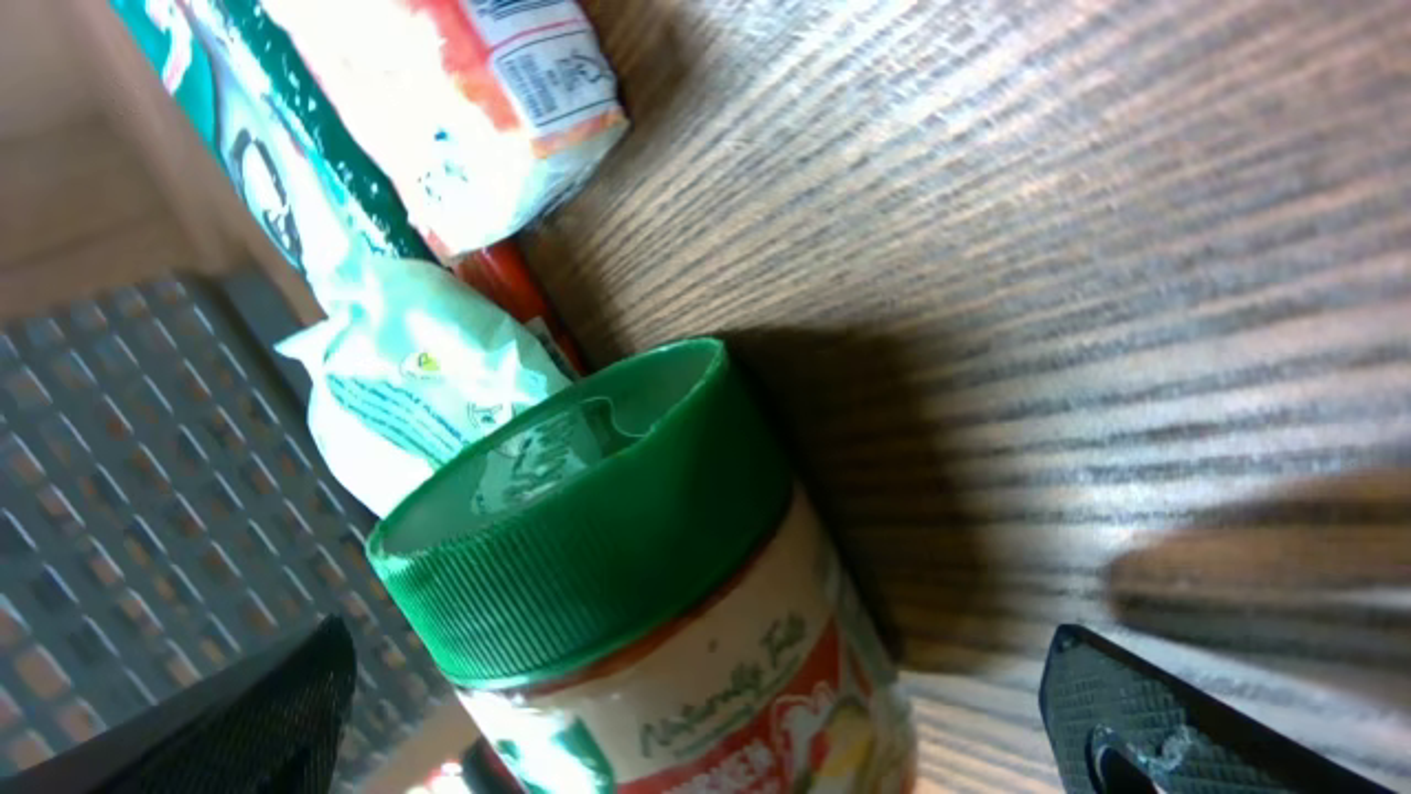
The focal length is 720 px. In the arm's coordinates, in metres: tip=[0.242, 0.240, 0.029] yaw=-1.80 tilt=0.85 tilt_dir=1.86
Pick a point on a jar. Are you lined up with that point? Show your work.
Jar: at (609, 570)
Going straight down, the gripper lands at: (697, 657)
Gap right in the picture ≈ -0.012 m
Gap up in the picture ≈ 0.013 m
Picture right, in the arm's axes = (cos(yaw), sin(yaw)) = (cos(-1.80), sin(-1.80)) = (-0.227, -0.974)
Picture up, in the arm's axes = (-sin(yaw), cos(yaw)) = (0.974, -0.227)
Move = gap right · picture right + gap up · picture up = -0.012 · (-0.227, -0.974) + 0.013 · (0.974, -0.227) = (0.015, 0.009) m
Goal = tip + move = (0.242, 0.240) + (0.015, 0.009) = (0.257, 0.249) m
Length of the move = √(0.015² + 0.009²) = 0.017 m
Lined up (within 0.02 m)? 0.017 < 0.02, so yes
